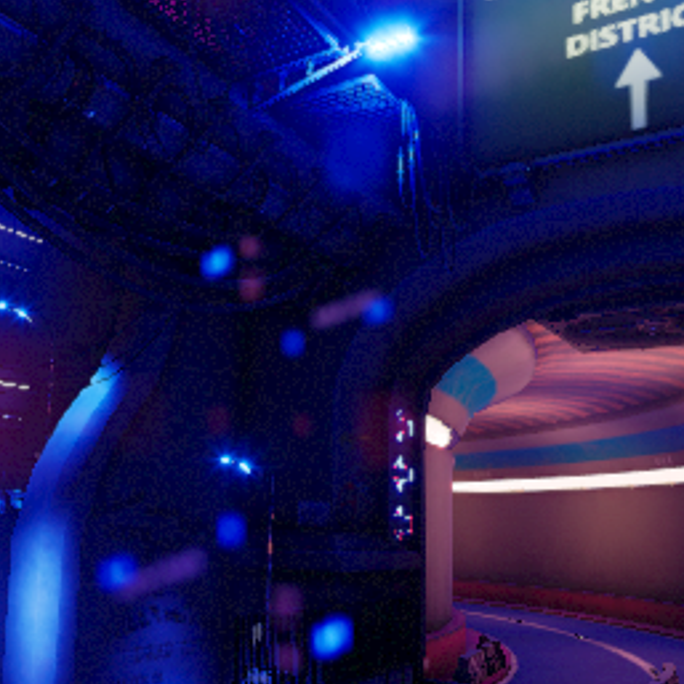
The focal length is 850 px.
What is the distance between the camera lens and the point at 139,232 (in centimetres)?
1727

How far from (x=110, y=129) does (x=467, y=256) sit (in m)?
10.3

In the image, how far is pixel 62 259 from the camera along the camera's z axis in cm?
2596

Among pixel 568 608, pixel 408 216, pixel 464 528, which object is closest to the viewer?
pixel 408 216

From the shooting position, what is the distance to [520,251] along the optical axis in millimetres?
22665

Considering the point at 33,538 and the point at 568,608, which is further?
the point at 568,608

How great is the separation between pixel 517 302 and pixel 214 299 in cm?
848

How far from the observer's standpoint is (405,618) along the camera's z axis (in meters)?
22.2

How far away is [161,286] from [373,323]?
559 cm

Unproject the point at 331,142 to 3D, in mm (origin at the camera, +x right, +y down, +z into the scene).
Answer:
(-320, -4103, 18468)

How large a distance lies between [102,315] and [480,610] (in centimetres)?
3626

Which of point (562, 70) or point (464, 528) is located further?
point (464, 528)

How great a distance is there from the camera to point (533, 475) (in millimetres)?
57757

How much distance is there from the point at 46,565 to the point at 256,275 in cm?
819

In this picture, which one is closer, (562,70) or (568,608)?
(562,70)

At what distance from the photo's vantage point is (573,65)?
20.0 m

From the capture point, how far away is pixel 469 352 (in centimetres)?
2601

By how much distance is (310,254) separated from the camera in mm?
20827

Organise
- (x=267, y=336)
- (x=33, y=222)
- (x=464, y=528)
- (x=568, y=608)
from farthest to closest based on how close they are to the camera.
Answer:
(x=464, y=528)
(x=568, y=608)
(x=267, y=336)
(x=33, y=222)

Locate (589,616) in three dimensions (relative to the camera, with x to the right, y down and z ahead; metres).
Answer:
(14.32, 16.29, 50.15)

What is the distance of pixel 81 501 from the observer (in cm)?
1753

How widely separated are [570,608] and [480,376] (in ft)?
94.2

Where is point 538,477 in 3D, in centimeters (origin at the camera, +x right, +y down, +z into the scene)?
(1283, 928, 5739)
